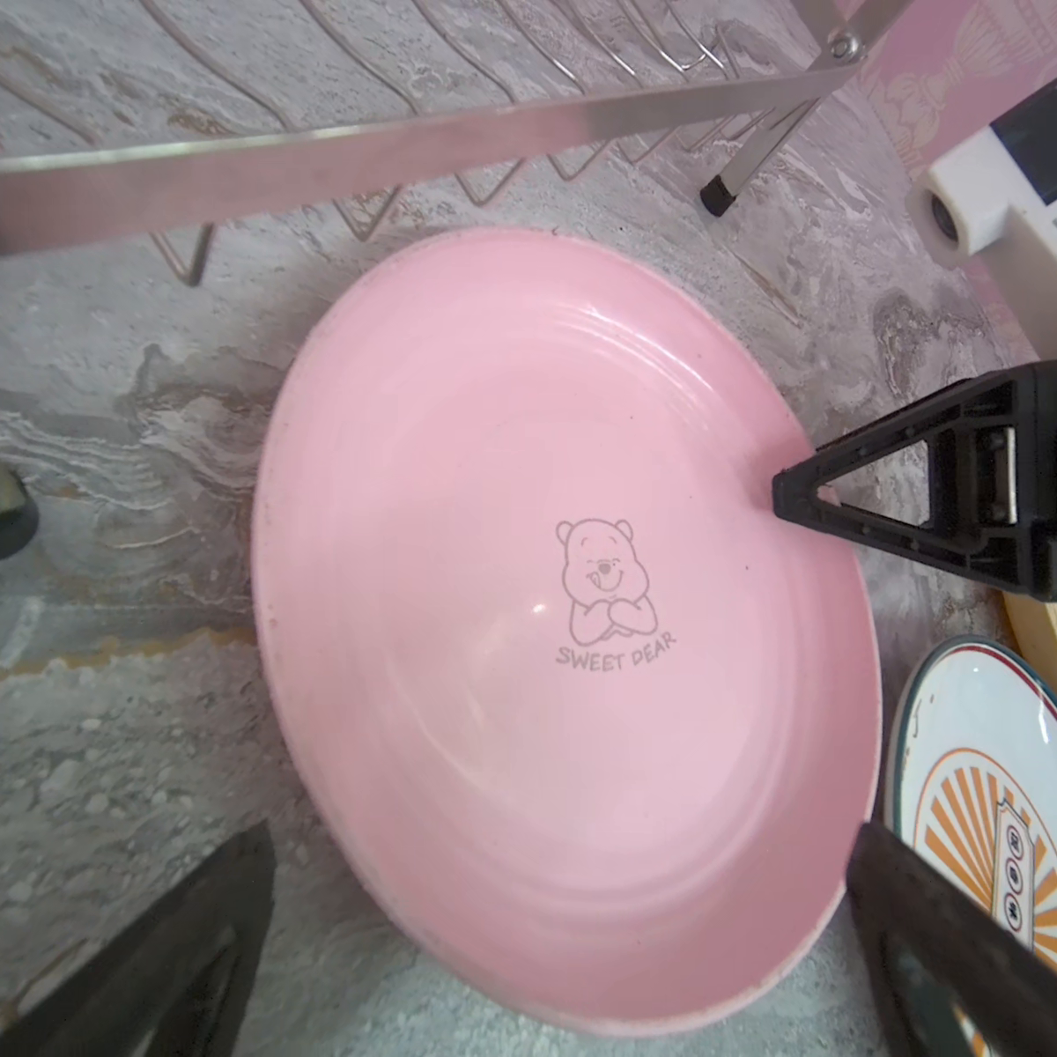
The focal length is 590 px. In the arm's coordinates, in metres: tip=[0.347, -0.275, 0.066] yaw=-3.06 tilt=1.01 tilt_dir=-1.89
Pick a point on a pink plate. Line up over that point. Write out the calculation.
Pink plate: pixel (570, 658)
Spot straight below the gripper: (445, 848)
Error right in the image ≈ 0.038 m
Error up in the image ≈ 0.044 m
Image right, in the arm's axes = (cos(yaw), sin(yaw)) = (cos(-3.06), sin(-3.06)) = (-0.997, -0.082)
Image up, in the arm's axes = (-sin(yaw), cos(yaw)) = (0.082, -0.997)
Move = error right × image right + error up × image up = 0.038 × (-0.997, -0.082) + 0.044 × (0.082, -0.997) = (-0.034, -0.047) m
Goal = tip + move = (0.347, -0.275) + (-0.034, -0.047) = (0.313, -0.322) m
Length of the move = √((-0.034)² + (-0.047)²) = 0.058 m
Lined up before moving (within 0.02 m)? 0.058 ≥ 0.02, so no
